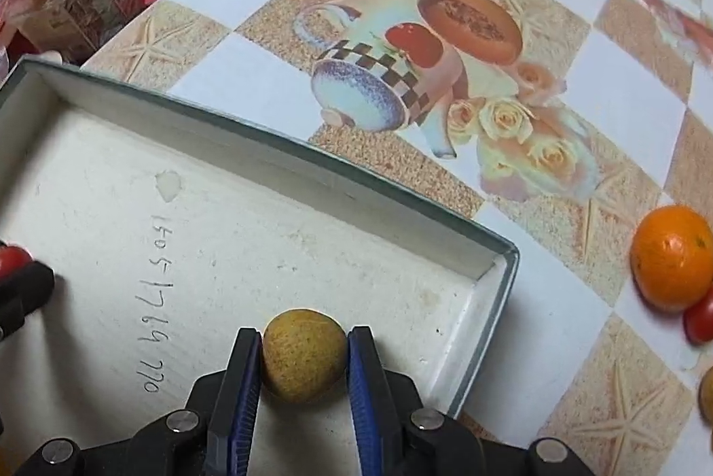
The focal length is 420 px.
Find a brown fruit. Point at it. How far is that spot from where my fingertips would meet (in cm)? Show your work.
Where the fingertips would meet: at (305, 351), depth ~ 12.9 cm
Brown fruit: at (303, 358), depth ~ 10.3 cm
Ahead = object depth - fingertip depth = 10.3 - 12.9 = -2.6 cm
Right of the fingertips ~ -0.1 cm
Down from the fingertips ~ -0.6 cm
Straight-line distance = sqrt(ahead**2 + right**2 + down**2) = sqrt((-2.6)**2 + (-0.1)**2 + (-0.6)**2) = 2.7 cm
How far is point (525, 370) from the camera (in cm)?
12.1
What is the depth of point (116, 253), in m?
0.15
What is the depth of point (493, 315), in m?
0.10
